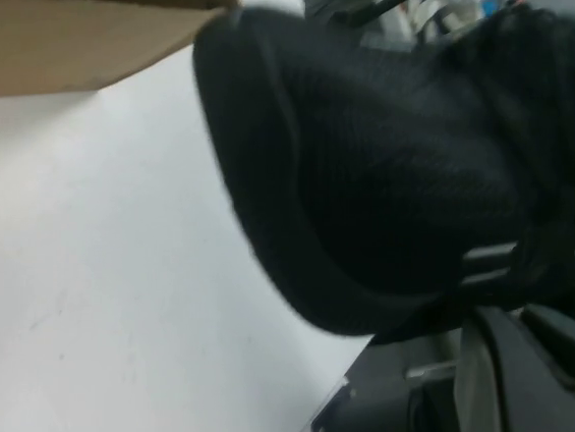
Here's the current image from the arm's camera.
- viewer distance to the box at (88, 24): 11.4 inches
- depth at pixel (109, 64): 14.7 inches
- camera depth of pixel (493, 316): 4.2 inches
